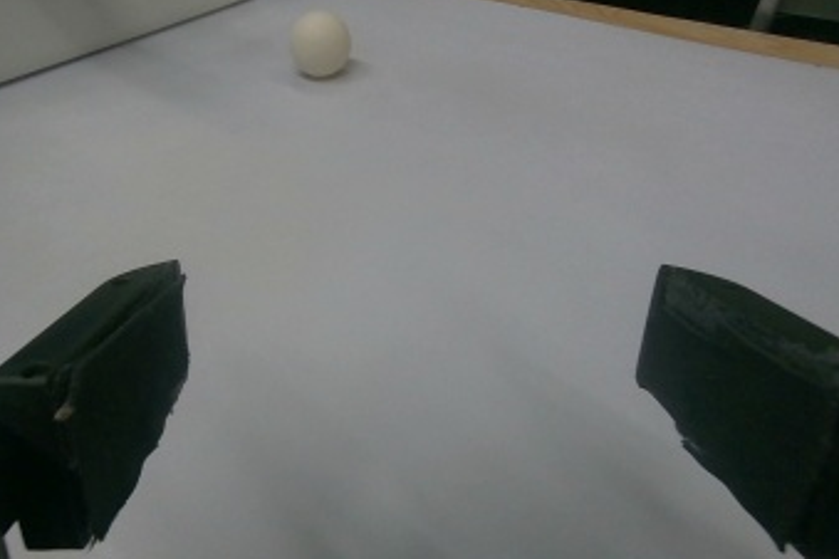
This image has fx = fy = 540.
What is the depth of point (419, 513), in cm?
14.7
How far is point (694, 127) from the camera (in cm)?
28.0
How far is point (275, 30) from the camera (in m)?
0.424
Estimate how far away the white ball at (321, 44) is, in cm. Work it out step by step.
Actual size ≈ 4.0 cm
Endpoints: (321, 11), (321, 77)
Size in pixels = 77 - 11 = 66 px
Distance from the camera = focal length * actual size / size in pixels = 540 * 4.0 / 66 = 32.7 cm
